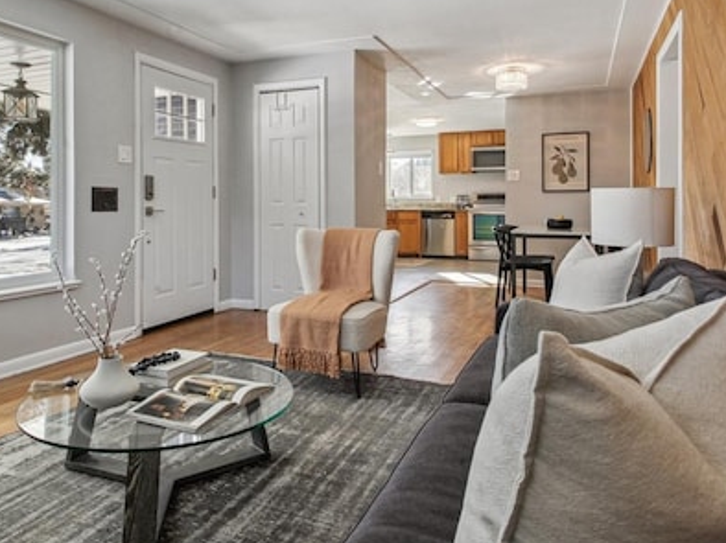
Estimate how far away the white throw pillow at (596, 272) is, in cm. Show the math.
Endpoints: (555, 274), (637, 274)
True size ≈ 29.0 cm
Size in the image = 637 - 555 = 82 px
Focal length ≈ 550 px
Distance = focal length × true size / size in the image = 550 × 29.0 / 82 = 194.5 cm
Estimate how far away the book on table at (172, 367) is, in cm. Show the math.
Endpoints: (140, 380), (207, 351)
True size ≈ 28.4 cm
Size in the image = √((207 - 140)² + (380 - 351)²) = 73 px
Distance = focal length × true size / size in the image = 550 × 28.4 / 73 = 214.0 cm
